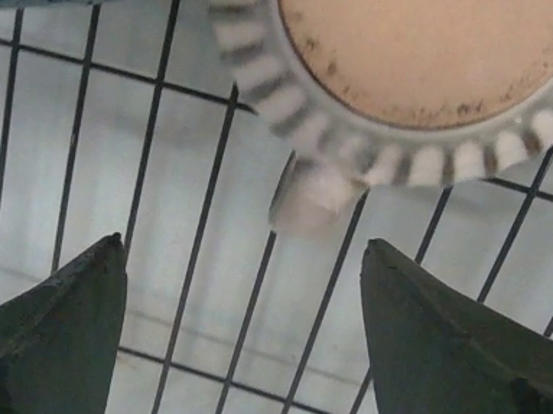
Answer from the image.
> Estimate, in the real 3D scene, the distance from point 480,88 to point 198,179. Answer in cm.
~13.8 cm.
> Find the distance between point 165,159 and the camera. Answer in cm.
~24.0 cm.
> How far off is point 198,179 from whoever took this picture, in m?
~0.241 m.
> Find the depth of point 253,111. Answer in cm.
~22.6 cm.
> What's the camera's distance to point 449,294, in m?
~0.112 m.
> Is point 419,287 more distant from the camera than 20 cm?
No.
